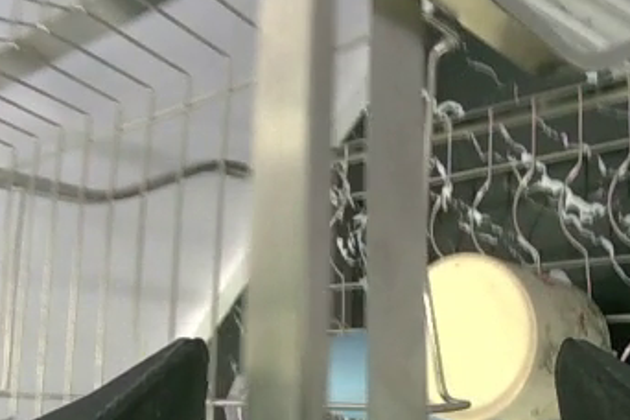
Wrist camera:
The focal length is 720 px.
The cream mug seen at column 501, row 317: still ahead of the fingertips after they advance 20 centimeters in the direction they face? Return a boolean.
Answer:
false
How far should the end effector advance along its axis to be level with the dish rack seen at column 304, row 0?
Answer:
7.7 centimeters
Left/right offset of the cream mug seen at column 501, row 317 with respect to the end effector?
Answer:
right: 6.7 centimeters
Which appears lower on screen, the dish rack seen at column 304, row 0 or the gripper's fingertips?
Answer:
the gripper's fingertips
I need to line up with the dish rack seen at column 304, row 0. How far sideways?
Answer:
left: 1.8 centimeters
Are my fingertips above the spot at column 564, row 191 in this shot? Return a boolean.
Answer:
false
